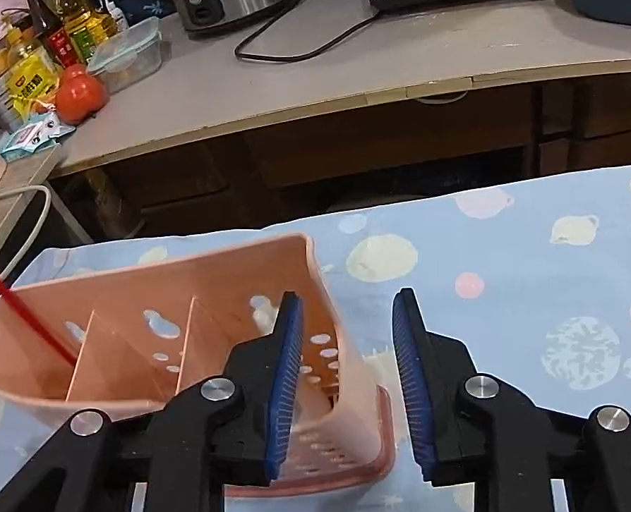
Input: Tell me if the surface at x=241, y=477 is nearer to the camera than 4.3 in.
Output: Yep
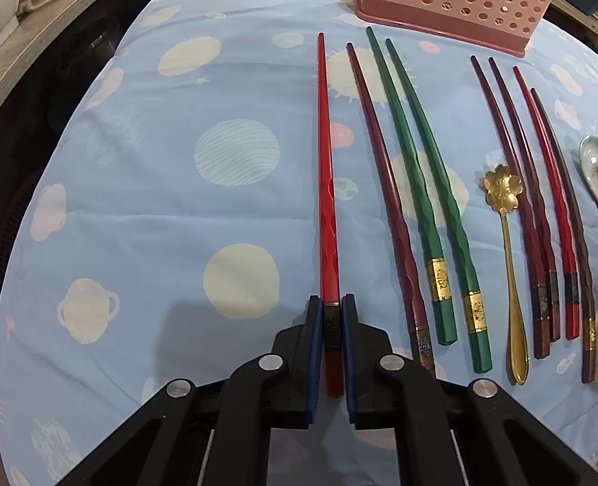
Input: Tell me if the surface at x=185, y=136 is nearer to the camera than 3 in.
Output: Nope
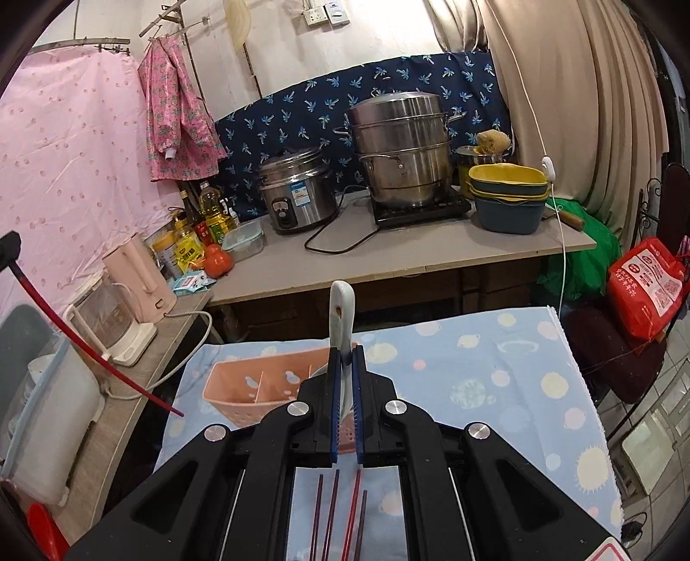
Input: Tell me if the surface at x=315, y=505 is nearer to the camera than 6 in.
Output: Nope
